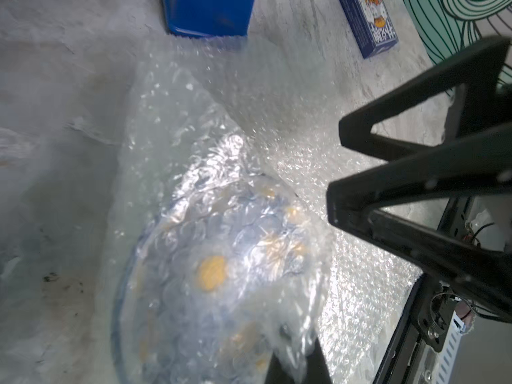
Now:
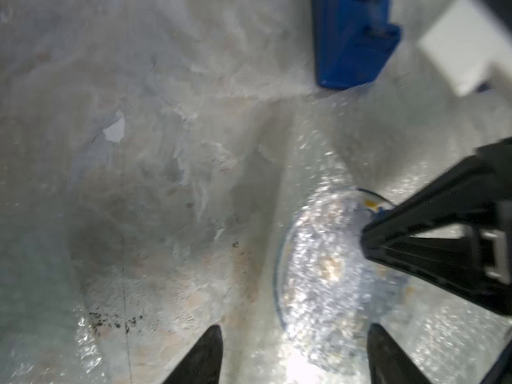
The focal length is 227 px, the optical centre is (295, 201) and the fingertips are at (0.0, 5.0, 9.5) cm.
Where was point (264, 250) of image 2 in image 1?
[97, 277]
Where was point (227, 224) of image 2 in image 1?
[27, 249]
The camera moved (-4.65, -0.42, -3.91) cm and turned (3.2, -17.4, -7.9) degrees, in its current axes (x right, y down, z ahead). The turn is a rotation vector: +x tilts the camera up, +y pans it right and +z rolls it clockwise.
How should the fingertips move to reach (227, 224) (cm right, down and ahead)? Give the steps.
Match in image 1: (27, 249)
Lens distortion: small
With the camera's turn undone = (27, 249) rotated by (-3.2, 17.4, 7.9) degrees = (146, 225)
Shift in x = 146 - 227 = -81 px
Pixels from centre = 146 - 295 = -149 px
Depth = (focal length * move right - pixels from centre * move ahead) / shift = (227 * (-4.65) - (-149) * (-3.91)) / (-81) = (-1055.55 - 582.59) / (-81) = -1638.14 / (-81) = 20.2 cm
Right of the camera ≈ -6.0 cm
Down from the camera ≈ 1.9 cm
From the fingertips = (right, down, depth) - fingertips = (-6.0, 1.9, 20.2) - (0.0, 5.0, 9.5) = (-6.0, -3.1, 10.7) cm
Between the fingers? no
